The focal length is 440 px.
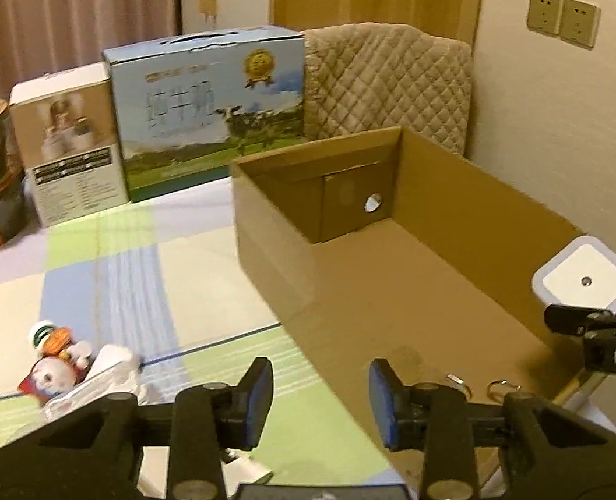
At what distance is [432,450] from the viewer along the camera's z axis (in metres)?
0.07

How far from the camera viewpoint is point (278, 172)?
1.366 feet

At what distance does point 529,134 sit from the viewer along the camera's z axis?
81.4 cm

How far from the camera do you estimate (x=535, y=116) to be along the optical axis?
30.91 inches

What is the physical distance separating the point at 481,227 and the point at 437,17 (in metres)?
0.59

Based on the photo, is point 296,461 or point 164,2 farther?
point 164,2

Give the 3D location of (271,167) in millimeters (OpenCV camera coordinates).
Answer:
(-35, -78, 409)

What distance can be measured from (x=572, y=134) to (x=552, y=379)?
588mm

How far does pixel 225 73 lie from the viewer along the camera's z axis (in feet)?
1.72

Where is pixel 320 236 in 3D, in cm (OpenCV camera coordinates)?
(1.4, -1.6, 49.2)

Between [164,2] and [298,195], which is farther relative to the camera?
[164,2]

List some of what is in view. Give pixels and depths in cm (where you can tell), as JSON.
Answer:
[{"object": "wire metal holder", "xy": [503, 388]}, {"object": "open cardboard box", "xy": [270, 248], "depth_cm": 35.5}]

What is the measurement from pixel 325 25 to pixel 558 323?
0.65 meters

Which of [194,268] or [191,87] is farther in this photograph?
[191,87]

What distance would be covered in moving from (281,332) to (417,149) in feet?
0.80

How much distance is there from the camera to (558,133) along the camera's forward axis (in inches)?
29.38

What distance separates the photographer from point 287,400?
13.21 inches

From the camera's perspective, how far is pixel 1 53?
1.03m
